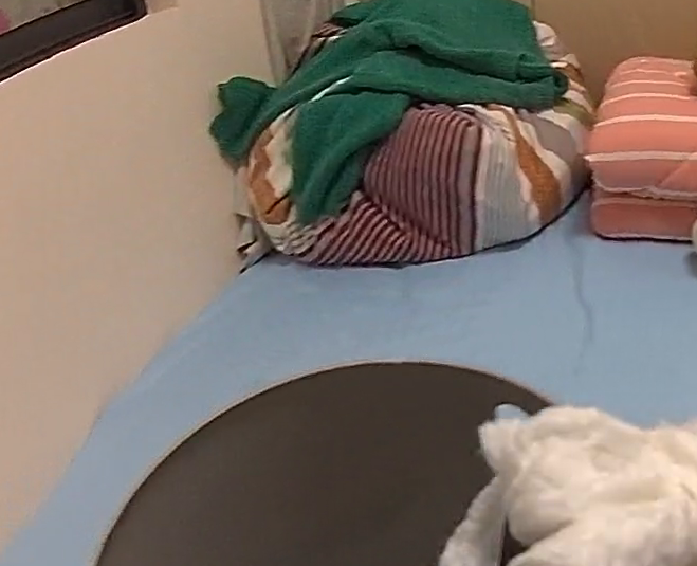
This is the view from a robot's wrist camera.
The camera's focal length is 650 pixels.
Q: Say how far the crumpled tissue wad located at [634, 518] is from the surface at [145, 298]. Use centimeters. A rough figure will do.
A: Best guess: 100 centimetres.
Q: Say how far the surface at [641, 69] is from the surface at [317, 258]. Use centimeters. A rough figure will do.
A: Best guess: 61 centimetres.
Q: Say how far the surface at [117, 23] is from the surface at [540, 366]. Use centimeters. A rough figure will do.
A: Best guess: 91 centimetres.
